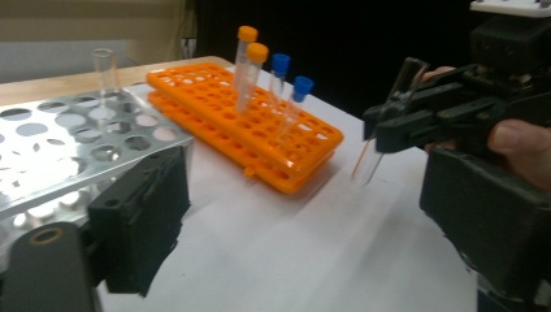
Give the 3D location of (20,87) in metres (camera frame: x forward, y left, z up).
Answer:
(0.382, 0.348, 0.093)

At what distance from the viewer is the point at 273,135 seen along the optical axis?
1.032 feet

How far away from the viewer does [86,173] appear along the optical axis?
0.17m

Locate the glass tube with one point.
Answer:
(367, 161)

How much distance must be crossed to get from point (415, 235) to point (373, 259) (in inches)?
2.91

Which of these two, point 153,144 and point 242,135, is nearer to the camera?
point 153,144

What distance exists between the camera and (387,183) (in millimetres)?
384

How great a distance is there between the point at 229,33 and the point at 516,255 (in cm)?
152.9

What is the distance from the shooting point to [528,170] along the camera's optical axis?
8.48 inches

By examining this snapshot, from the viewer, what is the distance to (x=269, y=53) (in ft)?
4.42

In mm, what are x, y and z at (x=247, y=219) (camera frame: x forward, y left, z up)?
(274, 27, -61)

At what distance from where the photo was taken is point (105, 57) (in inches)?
8.79

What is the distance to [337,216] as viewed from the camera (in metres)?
0.31

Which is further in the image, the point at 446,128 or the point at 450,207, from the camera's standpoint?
the point at 446,128

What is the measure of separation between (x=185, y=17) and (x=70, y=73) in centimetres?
79.1

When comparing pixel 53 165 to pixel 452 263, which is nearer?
pixel 53 165

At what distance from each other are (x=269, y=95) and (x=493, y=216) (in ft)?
0.83

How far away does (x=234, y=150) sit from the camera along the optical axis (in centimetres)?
32.6
